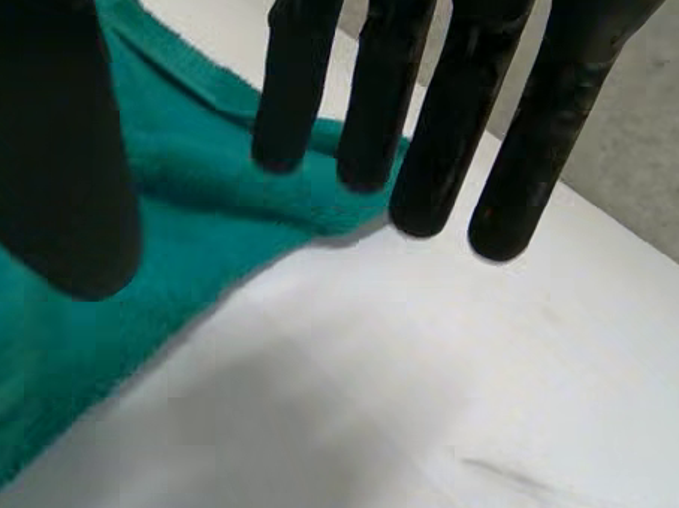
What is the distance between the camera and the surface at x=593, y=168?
27.1 inches

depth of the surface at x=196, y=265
9.9 inches

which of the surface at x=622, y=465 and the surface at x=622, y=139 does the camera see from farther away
The surface at x=622, y=139

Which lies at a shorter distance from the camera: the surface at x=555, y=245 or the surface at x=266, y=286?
The surface at x=266, y=286

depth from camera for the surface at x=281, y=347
9.7 inches

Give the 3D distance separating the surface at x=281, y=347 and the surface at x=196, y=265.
2.0 inches

